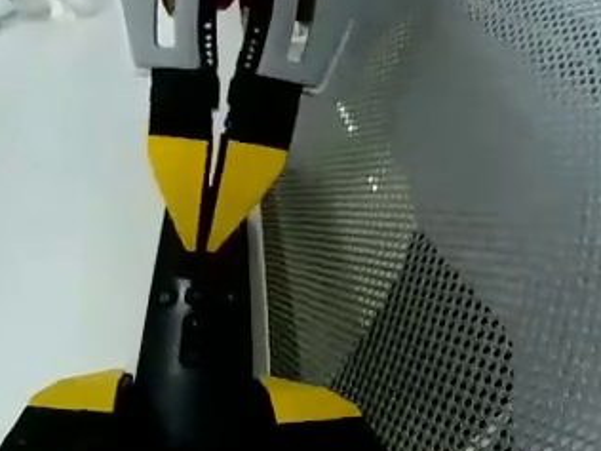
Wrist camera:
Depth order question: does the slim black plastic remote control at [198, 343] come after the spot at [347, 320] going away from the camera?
Nope

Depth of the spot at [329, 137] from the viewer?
22.2 cm

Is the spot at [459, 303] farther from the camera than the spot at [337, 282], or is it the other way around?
The spot at [337, 282]

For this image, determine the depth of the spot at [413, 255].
17.0 cm

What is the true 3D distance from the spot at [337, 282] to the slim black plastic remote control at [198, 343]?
9.3 cm

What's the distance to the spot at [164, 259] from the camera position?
13.7 cm

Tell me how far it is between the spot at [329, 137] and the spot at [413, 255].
8.6 cm

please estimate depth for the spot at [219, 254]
14.0 cm

